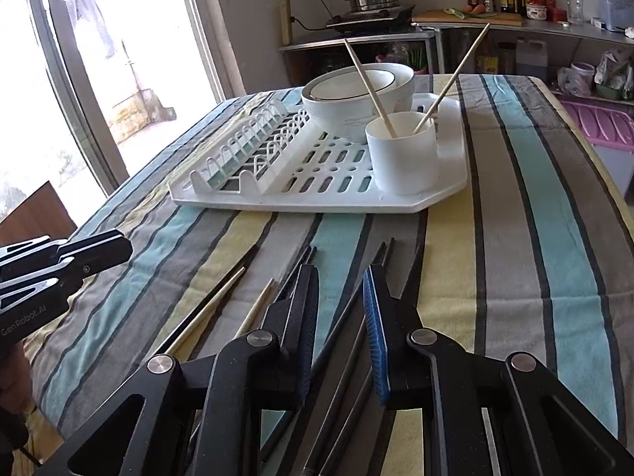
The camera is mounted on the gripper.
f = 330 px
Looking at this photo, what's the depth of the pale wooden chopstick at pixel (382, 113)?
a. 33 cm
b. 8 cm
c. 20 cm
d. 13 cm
a
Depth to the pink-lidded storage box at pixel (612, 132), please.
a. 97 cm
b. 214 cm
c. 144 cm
a
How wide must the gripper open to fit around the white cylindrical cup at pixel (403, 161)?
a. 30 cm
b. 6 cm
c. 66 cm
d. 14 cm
b
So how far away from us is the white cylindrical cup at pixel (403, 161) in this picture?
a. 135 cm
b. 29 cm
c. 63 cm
b
